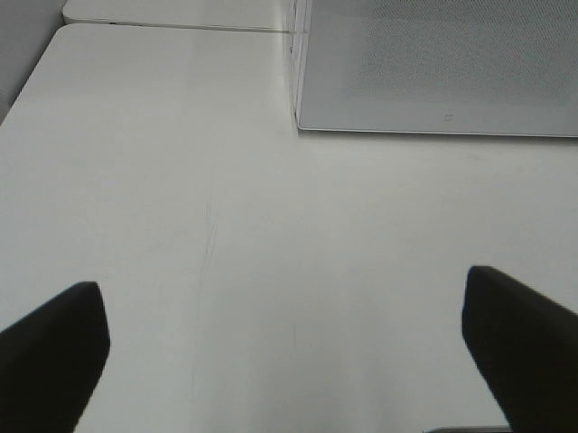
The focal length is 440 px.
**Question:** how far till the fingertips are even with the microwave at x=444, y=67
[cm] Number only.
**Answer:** 39.2

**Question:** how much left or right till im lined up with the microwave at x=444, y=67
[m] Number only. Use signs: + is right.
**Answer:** 0.173

